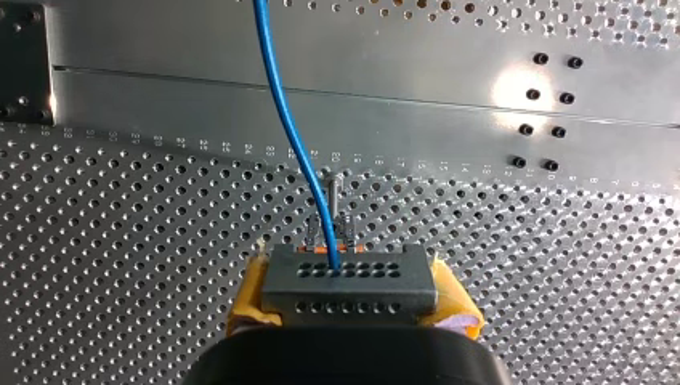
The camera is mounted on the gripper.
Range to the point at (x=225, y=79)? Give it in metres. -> Approx. 0.418m.
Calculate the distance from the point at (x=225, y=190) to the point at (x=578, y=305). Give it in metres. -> Approx. 0.367m.
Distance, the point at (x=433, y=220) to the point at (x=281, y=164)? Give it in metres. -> Approx. 0.153m.
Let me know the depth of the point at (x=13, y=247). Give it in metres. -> Approx. 0.463m.
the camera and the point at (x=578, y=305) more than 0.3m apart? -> Yes.
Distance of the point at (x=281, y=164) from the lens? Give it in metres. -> Approx. 0.442m.
